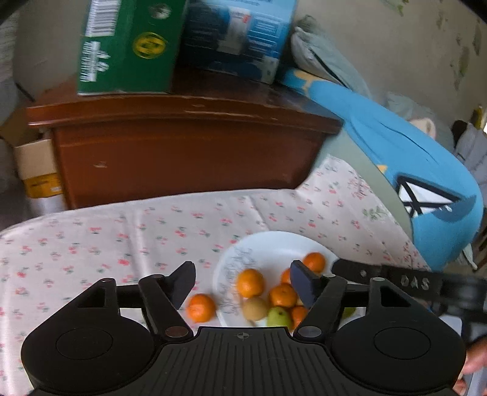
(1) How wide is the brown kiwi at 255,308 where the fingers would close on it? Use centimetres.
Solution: 3
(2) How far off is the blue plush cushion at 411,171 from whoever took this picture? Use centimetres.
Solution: 26
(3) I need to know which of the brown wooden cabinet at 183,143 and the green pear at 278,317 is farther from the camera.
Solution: brown wooden cabinet
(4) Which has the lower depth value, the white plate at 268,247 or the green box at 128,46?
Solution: green box
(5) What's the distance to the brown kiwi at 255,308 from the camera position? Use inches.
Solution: 9
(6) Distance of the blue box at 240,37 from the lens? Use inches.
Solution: 15
